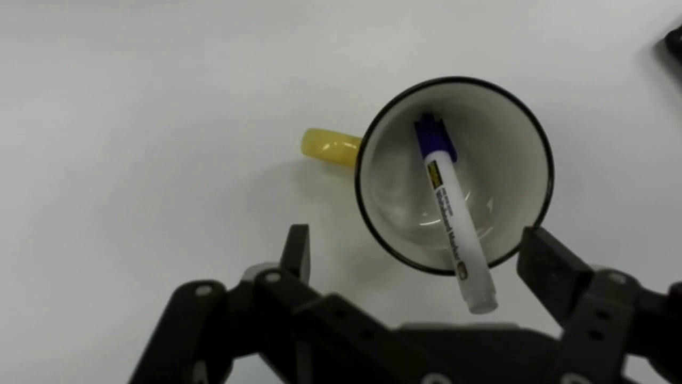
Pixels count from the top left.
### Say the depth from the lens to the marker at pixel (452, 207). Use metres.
0.197 m.

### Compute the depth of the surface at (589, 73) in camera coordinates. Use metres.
0.267 m.

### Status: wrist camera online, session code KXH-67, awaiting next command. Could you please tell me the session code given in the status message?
The session code is KXH-67.

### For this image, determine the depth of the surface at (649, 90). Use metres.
0.269 m.

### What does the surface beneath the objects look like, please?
A plain, smooth white surface

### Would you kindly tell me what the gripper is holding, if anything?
Nothing appears to be held

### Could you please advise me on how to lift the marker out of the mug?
Gently grip the exposed white end of the marker and pull it out along its length so the mug doesn't tip.

